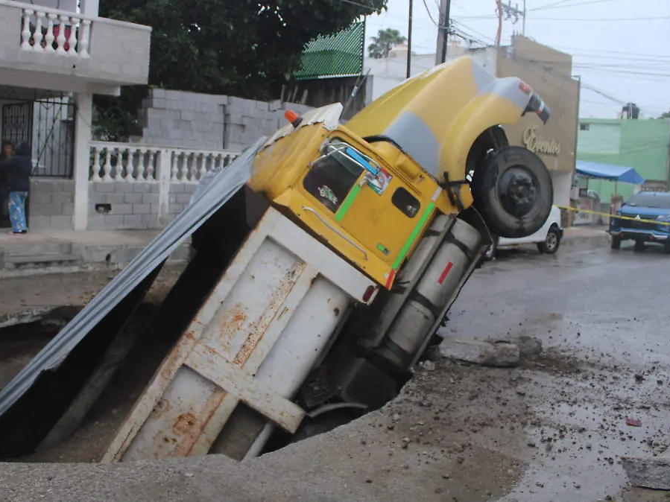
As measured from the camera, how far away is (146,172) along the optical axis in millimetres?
13734

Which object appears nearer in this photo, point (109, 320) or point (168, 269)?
point (109, 320)

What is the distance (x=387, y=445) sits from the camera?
473 centimetres

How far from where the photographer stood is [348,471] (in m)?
4.28

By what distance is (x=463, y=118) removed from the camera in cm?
628

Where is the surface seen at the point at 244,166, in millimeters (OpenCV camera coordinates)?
(-748, -702, 6298)

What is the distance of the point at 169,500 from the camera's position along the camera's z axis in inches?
138

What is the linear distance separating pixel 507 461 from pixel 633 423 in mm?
1346

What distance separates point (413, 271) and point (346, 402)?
1153 millimetres

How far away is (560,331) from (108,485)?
6633mm

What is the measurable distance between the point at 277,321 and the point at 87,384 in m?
2.41

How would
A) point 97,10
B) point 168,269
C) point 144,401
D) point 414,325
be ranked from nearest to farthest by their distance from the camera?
point 144,401, point 414,325, point 168,269, point 97,10

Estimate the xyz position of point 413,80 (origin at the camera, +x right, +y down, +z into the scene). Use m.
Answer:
(0.71, -1.53, 6.86)

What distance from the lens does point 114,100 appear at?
1659 cm

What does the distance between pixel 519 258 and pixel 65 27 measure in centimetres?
1054

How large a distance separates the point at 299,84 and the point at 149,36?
7363 millimetres

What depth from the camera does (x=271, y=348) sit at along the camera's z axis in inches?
204

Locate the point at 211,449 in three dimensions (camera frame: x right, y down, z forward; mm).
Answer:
(-837, 1344, 5125)

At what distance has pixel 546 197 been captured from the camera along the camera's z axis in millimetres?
6765

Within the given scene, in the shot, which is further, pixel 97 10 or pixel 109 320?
pixel 97 10

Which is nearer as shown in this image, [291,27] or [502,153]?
[502,153]

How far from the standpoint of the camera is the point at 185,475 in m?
3.80

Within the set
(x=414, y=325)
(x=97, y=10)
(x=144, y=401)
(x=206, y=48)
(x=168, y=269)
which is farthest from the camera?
(x=206, y=48)
